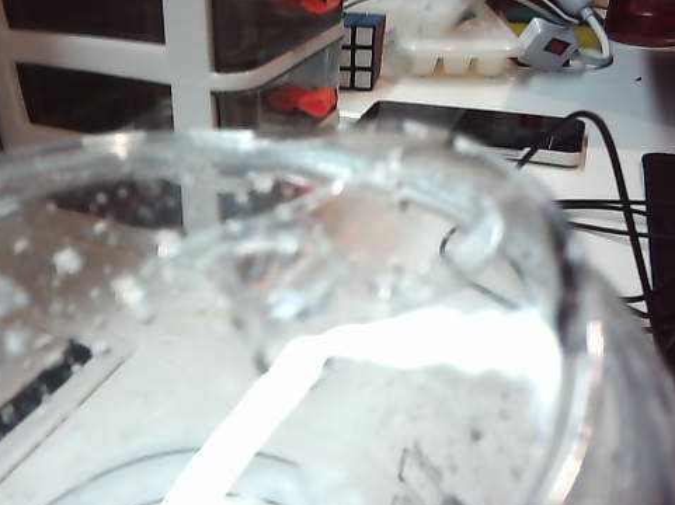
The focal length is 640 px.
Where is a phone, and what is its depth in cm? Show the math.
Pixel: (507, 133)
Edges: (361, 117), (585, 145)
Size in pixels = √((585 − 361)² + (145 − 117)²) = 226 px
Actual size ≈ 16.2 cm
Distance = focal length × actual size / size in pixels = 640 × 16.2 / 226 = 45.9 cm
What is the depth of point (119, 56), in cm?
29.8
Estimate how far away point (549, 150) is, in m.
0.440
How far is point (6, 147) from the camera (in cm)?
36.9
